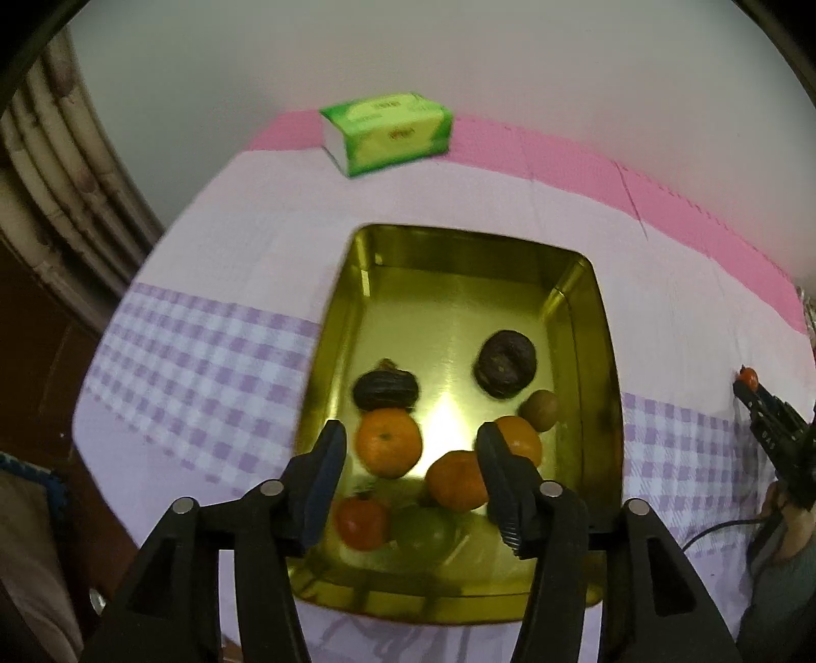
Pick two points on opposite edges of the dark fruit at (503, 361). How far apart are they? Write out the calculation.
Physical size: about 3.9 cm
Endpoints: (484, 343), (527, 385)
Apparent size = sqrt((527 - 484)^2 + (385 - 343)^2) = 60 px
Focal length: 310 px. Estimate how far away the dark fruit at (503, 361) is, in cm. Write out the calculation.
Distance from the camera = focal length * physical size / apparent size = 310 * 3.9 / 60 = 20.1 cm
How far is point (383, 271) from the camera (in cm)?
24.5
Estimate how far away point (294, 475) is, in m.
0.081
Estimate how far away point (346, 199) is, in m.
0.291
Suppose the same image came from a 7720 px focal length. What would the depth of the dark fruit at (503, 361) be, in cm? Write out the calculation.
Distance from the camera = focal length * physical size / apparent size = 7720 * 3.9 / 60 = 501.8 cm
